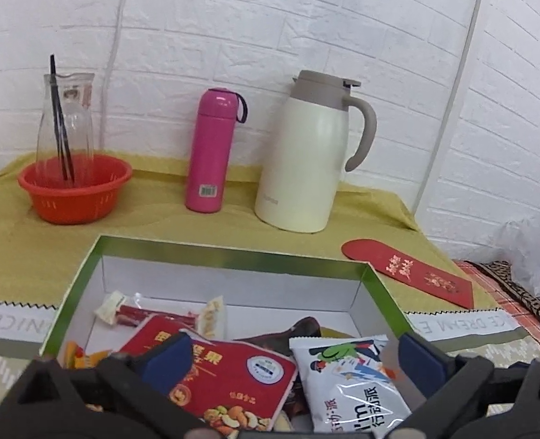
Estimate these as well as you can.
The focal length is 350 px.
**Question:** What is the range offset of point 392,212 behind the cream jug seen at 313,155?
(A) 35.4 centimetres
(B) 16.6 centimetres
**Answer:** (B) 16.6 centimetres

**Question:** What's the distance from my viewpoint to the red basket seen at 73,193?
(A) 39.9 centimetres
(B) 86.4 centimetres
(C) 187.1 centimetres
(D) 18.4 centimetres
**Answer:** (A) 39.9 centimetres

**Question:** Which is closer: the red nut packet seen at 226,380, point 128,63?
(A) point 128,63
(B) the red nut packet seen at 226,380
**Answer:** (B) the red nut packet seen at 226,380

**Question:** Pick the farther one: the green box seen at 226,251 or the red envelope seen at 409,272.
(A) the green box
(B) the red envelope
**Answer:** (B) the red envelope

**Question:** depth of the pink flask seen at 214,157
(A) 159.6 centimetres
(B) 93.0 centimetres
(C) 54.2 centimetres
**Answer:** (C) 54.2 centimetres

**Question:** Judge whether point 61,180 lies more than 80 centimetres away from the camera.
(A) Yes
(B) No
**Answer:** (B) No

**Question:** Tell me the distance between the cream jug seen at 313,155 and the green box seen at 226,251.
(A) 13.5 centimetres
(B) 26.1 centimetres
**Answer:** (B) 26.1 centimetres

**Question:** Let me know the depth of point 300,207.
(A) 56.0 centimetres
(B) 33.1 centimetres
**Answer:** (A) 56.0 centimetres

